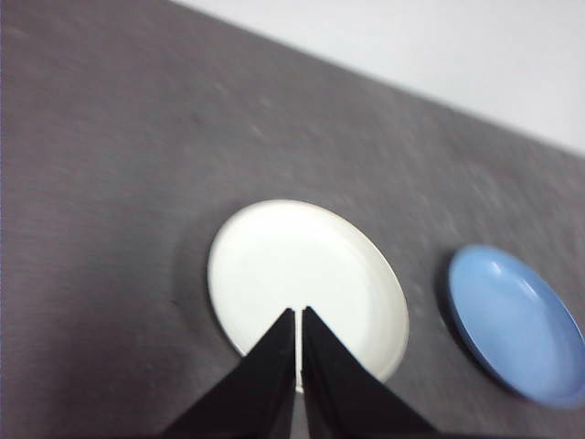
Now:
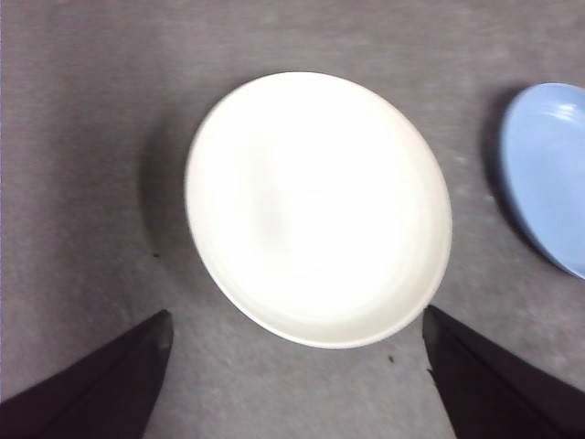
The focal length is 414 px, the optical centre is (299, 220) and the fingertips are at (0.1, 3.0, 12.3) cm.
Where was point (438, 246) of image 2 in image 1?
[397, 328]
